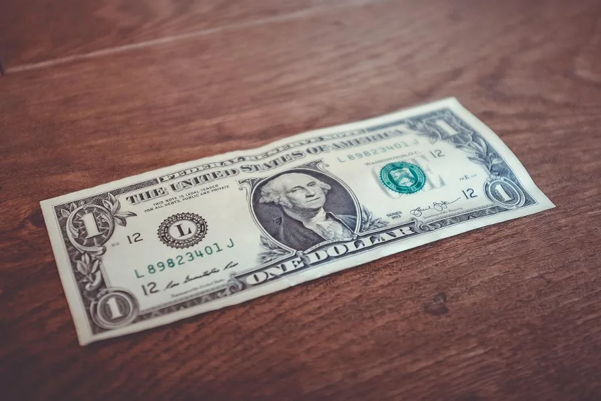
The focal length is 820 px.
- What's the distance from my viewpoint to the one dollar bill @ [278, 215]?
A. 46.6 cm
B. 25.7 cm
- B.
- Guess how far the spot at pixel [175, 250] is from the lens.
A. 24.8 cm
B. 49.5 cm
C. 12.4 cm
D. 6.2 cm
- A.
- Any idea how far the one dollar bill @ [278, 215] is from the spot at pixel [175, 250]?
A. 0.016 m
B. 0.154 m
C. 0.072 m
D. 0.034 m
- D.
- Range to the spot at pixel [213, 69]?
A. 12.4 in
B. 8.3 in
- A.
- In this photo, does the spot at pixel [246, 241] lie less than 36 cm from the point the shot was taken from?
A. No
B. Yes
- B.
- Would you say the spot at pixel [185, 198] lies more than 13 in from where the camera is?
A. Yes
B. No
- B.
